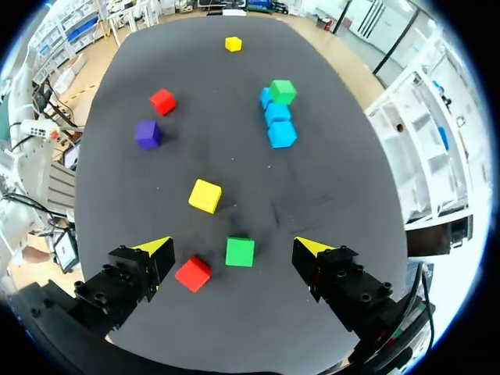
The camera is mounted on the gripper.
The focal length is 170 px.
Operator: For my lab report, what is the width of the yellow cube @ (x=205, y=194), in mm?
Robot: around 33 mm
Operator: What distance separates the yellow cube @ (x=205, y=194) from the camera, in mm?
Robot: around 186 mm
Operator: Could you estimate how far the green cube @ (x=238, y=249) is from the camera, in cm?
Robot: around 17.1 cm
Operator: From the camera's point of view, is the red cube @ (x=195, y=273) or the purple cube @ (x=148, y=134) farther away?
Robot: the purple cube
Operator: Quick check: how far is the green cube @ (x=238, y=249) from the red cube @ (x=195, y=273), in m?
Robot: around 0.056 m
